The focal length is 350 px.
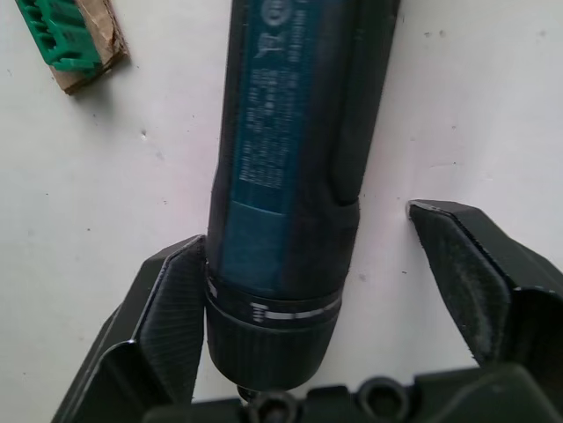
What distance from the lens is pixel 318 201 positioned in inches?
2.99

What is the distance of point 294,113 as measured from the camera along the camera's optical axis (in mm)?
69

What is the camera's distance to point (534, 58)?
0.09 meters

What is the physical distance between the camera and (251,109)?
0.235ft

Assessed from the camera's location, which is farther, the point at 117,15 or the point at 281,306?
the point at 117,15

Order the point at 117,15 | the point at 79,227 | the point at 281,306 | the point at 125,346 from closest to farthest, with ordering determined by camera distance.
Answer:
1. the point at 125,346
2. the point at 281,306
3. the point at 117,15
4. the point at 79,227

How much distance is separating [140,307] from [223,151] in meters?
0.04

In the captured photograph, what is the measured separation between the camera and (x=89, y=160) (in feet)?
0.41

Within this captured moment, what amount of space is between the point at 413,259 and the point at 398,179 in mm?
26

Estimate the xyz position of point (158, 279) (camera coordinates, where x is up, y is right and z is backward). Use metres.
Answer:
(-0.015, -0.027, -0.075)

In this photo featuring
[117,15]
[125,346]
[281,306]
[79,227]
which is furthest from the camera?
[79,227]

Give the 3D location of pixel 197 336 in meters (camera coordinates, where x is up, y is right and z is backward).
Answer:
(-0.033, -0.022, -0.089)

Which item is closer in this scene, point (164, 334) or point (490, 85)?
point (164, 334)

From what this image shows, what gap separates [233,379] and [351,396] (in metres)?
0.04

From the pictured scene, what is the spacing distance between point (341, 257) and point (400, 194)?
1.28 inches

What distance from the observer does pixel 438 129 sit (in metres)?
0.10

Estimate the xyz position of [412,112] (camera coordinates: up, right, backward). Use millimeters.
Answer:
(28, 37, -98)

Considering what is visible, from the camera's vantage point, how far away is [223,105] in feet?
0.26

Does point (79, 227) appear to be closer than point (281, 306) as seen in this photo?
No

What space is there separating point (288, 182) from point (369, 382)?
0.136 feet

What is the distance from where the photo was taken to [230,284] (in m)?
0.08

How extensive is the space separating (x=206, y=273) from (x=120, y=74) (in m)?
0.07

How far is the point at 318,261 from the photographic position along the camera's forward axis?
81mm
